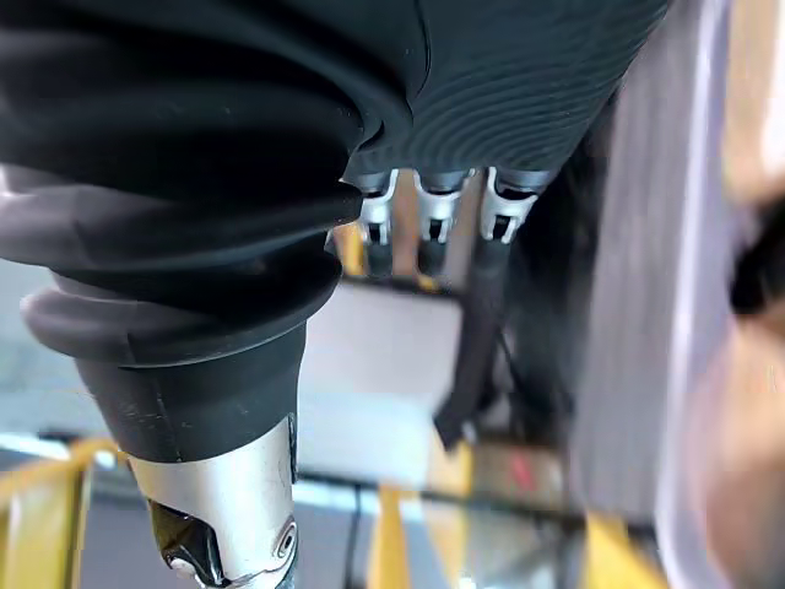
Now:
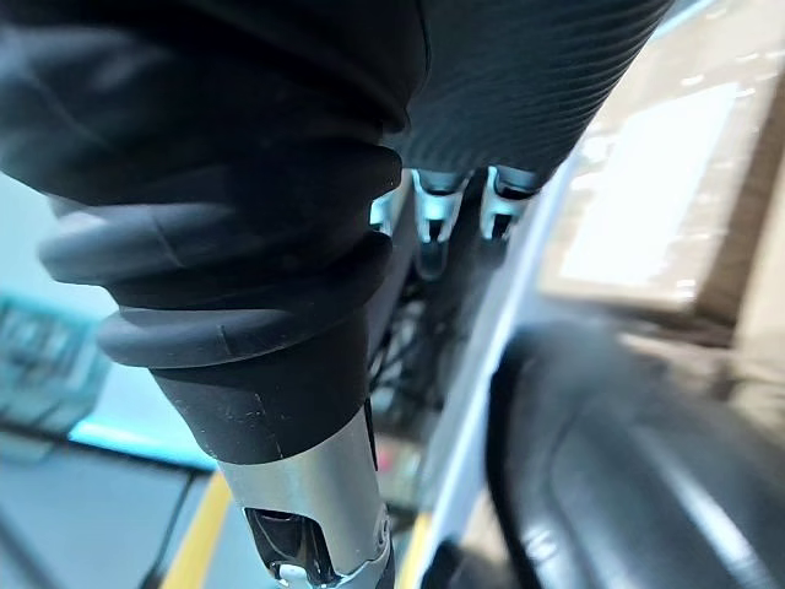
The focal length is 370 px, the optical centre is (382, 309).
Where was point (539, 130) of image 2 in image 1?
on the gripper
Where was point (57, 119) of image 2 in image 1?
on the gripper
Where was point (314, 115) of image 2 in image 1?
on the gripper
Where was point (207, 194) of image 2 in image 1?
on the gripper
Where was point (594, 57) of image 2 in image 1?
on the gripper
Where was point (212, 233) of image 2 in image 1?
on the gripper
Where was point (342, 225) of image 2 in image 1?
on the gripper
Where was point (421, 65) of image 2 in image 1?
on the gripper
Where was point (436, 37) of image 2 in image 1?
on the gripper
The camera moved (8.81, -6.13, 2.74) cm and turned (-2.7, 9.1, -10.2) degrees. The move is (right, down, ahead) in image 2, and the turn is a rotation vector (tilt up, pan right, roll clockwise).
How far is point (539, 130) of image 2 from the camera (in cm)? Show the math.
Same point in image 1: it moves with the camera, so can't triangulate
Depth ≈ 8.2 cm
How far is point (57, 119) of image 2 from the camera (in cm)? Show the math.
Same point in image 1: it moves with the camera, so can't triangulate
Depth ≈ 4.1 cm
